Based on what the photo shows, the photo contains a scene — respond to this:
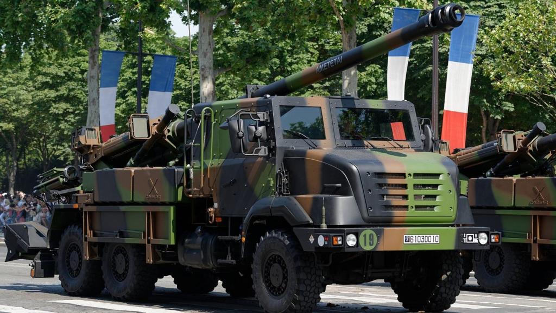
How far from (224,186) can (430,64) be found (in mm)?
28317

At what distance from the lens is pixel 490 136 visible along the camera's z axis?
44.7 meters

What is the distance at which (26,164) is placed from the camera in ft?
257

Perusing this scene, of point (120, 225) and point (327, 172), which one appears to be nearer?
point (327, 172)

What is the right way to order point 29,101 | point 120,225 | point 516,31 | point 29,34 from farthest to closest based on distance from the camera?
point 29,101 → point 29,34 → point 516,31 → point 120,225

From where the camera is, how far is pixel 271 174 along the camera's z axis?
12.1m

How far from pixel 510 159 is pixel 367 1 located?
1115 centimetres

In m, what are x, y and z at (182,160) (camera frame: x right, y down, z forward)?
(-1.42, 0.05, 14.81)

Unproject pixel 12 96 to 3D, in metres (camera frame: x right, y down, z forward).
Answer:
(-16.46, -3.72, 62.22)

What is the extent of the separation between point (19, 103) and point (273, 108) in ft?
174

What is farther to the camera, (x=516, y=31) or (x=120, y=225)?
(x=516, y=31)

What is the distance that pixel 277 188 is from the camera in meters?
11.9

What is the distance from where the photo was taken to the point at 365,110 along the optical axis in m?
12.9

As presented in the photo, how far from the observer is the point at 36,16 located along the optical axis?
3962 cm

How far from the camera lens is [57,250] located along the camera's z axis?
16828mm

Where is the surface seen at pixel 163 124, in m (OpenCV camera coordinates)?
(-1.75, -0.49, 15.31)

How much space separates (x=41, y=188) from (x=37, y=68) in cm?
2736

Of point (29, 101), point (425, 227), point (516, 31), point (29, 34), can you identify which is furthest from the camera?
point (29, 101)

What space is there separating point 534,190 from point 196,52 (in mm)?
20780

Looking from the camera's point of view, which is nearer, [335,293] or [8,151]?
[335,293]

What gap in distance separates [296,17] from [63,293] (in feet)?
53.7

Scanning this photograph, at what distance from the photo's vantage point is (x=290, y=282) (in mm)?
11250

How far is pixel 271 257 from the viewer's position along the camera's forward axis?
1168 cm
